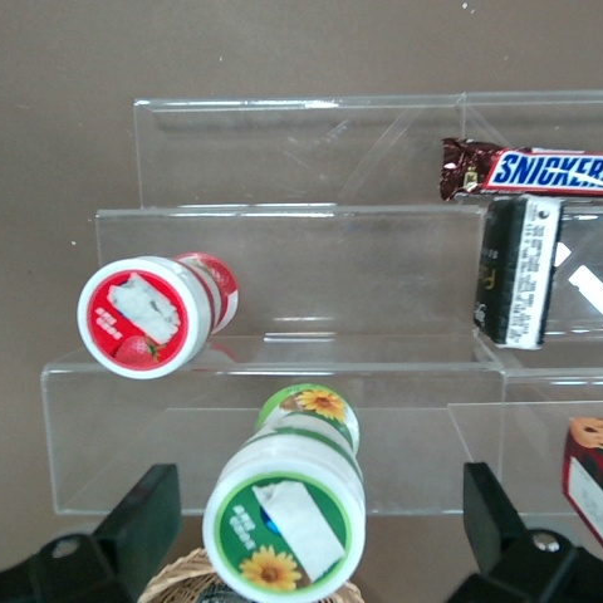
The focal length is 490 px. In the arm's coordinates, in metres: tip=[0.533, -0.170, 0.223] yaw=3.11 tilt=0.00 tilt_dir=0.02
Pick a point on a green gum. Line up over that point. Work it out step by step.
Green gum: pixel (289, 511)
Going straight down, the gripper lands at: (325, 456)
Gap right in the picture: about -0.012 m
Gap up in the picture: about -0.014 m
Picture right, in the arm's axes = (cos(yaw), sin(yaw)) = (cos(3.11), sin(3.11)) = (-1.000, 0.032)
Picture up, in the arm's axes = (-sin(yaw), cos(yaw)) = (-0.032, -1.000)
Move = gap right * picture right + gap up * picture up = -0.012 * (-1.000, 0.032) + (-0.014) * (-0.032, -1.000) = (0.012, 0.014) m
Goal = tip + move = (0.533, -0.170) + (0.012, 0.014) = (0.545, -0.156) m
Distance to move = sqrt(0.012^2 + 0.014^2) = 0.018 m
Lined up before the move (within 0.02 m)? 0.018 < 0.02, so yes
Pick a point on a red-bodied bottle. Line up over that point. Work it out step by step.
Red-bodied bottle: pixel (153, 314)
Going straight down, the gripper lands at: (325, 456)
Gap right in the picture: about -0.077 m
Gap up in the picture: about 0.042 m
Picture right, in the arm's axes = (cos(yaw), sin(yaw)) = (cos(3.11), sin(3.11)) = (-1.000, 0.032)
Picture up, in the arm's axes = (-sin(yaw), cos(yaw)) = (-0.032, -1.000)
Move = gap right * picture right + gap up * picture up = -0.077 * (-1.000, 0.032) + 0.042 * (-0.032, -1.000) = (0.076, -0.044) m
Goal = tip + move = (0.533, -0.170) + (0.076, -0.044) = (0.609, -0.214) m
Distance to move = sqrt(0.076^2 + (-0.044)^2) = 0.088 m
Lined up before the move (within 0.02 m)? 0.088 >= 0.02, so no
